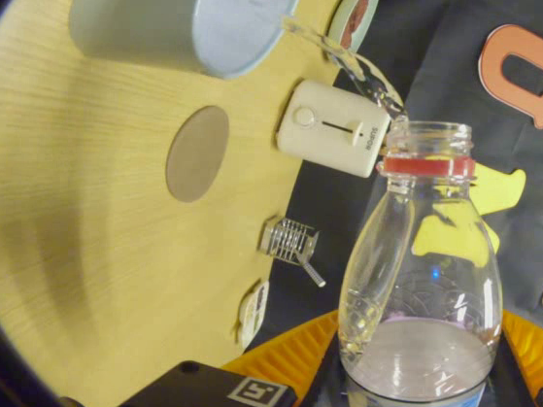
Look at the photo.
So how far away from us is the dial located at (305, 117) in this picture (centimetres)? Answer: 43.1 cm
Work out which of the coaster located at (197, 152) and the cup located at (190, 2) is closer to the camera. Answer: the cup
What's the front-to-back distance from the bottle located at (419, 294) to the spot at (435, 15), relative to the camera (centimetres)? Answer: 55.6 cm
